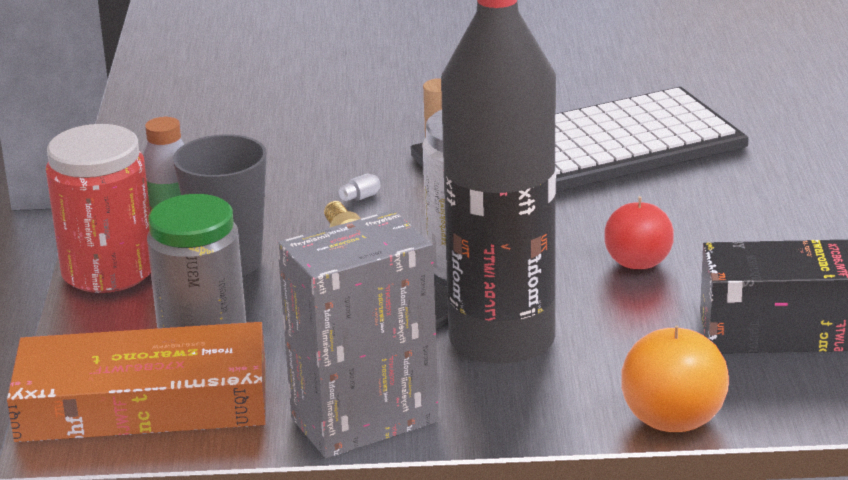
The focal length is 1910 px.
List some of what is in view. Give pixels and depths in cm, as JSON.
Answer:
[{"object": "jar", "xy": [195, 262], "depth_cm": 151.3}, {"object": "cup", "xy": [231, 186], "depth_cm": 161.1}]

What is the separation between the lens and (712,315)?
1517mm

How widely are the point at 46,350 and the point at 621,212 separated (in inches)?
19.68

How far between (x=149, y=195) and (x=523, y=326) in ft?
1.242

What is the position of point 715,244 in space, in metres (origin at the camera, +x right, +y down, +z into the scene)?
(0.238, 0.004, 1.553)

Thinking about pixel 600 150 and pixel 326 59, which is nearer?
pixel 600 150

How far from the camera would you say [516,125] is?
1.431 m

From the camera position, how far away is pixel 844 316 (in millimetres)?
1515

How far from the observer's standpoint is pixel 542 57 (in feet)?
4.729

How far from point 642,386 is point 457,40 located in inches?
30.70

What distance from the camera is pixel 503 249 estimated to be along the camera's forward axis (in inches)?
58.31

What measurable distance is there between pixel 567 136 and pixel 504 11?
1.478 ft

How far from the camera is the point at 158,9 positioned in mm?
2212

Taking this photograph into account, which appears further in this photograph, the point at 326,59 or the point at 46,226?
the point at 46,226

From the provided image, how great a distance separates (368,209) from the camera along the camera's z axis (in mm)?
1768

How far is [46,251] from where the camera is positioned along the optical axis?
3.371m

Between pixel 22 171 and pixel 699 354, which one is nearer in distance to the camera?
pixel 699 354

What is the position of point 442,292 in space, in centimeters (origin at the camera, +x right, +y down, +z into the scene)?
(1.6, 4.5, 161.7)
